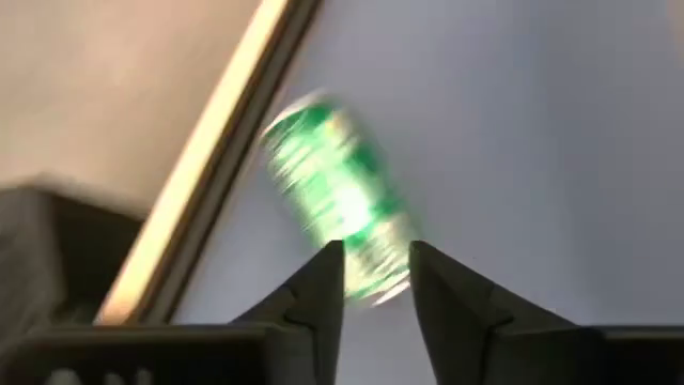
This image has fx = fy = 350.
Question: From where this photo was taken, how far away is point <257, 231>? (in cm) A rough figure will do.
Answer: 26 centimetres

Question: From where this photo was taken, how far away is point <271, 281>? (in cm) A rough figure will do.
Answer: 25 centimetres

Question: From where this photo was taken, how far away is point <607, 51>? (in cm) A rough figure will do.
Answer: 28 centimetres

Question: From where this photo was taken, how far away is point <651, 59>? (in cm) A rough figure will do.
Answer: 29 centimetres

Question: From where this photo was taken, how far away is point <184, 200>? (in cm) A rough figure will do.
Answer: 24 centimetres

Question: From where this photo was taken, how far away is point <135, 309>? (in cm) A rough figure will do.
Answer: 23 centimetres

